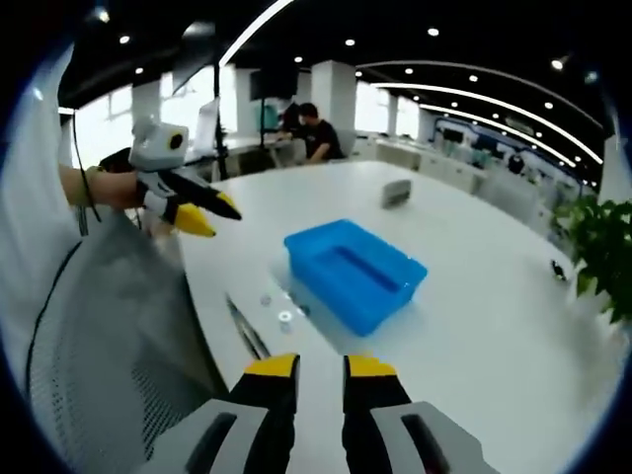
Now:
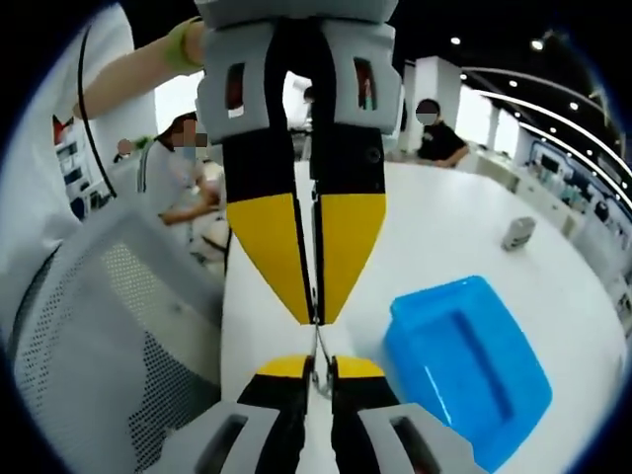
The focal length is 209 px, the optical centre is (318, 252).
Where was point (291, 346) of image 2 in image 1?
[238, 286]
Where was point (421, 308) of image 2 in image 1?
[308, 243]
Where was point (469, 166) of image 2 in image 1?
[369, 155]
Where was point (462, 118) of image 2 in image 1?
[360, 111]
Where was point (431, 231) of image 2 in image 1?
[319, 209]
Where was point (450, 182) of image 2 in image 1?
[341, 172]
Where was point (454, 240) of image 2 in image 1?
[339, 210]
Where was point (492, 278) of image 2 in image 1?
[372, 226]
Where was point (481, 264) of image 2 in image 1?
[362, 220]
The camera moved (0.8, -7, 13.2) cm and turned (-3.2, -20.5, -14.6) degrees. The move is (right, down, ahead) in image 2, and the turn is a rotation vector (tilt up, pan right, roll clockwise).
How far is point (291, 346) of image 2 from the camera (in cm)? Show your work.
In image 1: (238, 286)
Lens distortion: too large to triangulate
Depth by eye ≈ 17.6 cm
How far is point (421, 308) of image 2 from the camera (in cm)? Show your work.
In image 1: (308, 243)
Lens distortion: too large to triangulate
Depth by eye ≈ 16.7 cm
